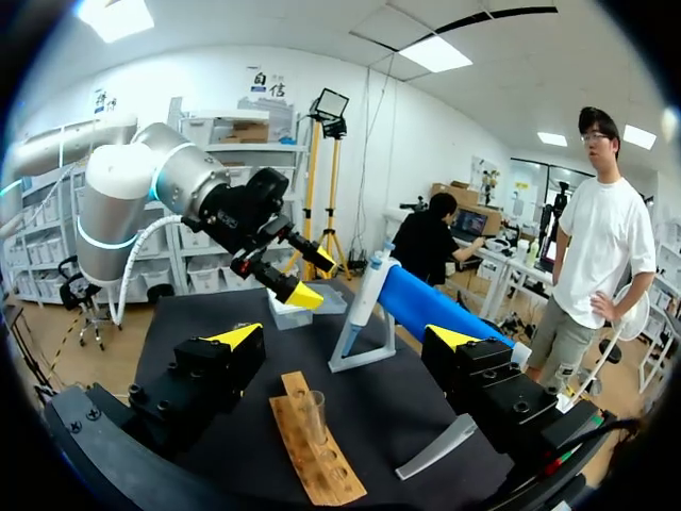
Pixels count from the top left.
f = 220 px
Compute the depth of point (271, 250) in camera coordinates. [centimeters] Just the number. 213.9
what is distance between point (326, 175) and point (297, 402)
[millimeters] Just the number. 2342
